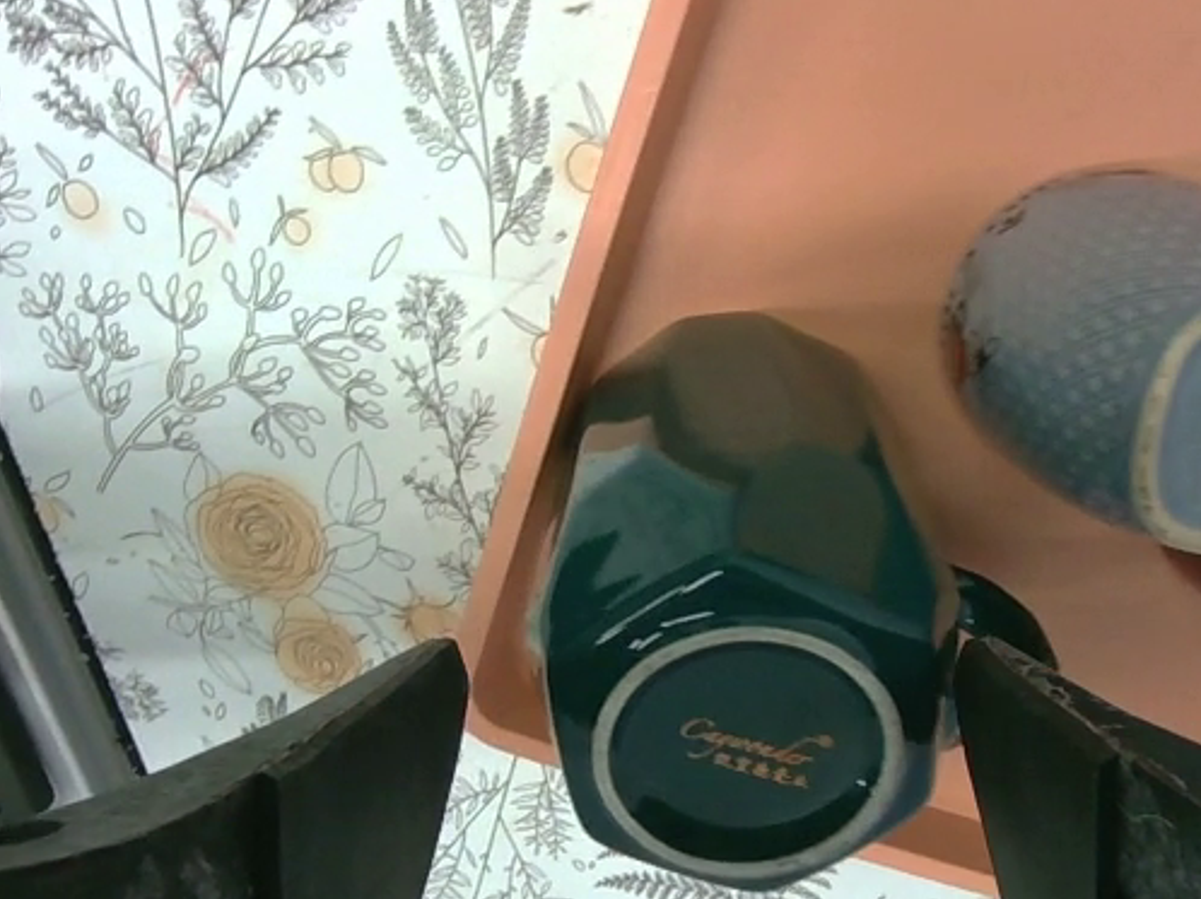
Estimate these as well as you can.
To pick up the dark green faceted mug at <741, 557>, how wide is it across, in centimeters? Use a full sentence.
The width across the dark green faceted mug at <741, 557> works out to 6.2 cm.
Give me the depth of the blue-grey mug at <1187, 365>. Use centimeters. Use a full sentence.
From the viewpoint of this photo, the blue-grey mug at <1187, 365> is 14.0 cm away.
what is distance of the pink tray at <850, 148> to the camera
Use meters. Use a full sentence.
Looking through the camera, the pink tray at <850, 148> is about 0.210 m away.
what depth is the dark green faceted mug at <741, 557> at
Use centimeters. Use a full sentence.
The estimated depth of the dark green faceted mug at <741, 557> from the camera is 13.2 cm.
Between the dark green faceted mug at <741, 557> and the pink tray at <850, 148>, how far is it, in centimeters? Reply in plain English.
Straight-line distance, the pink tray at <850, 148> to the dark green faceted mug at <741, 557>: 12.2 cm.
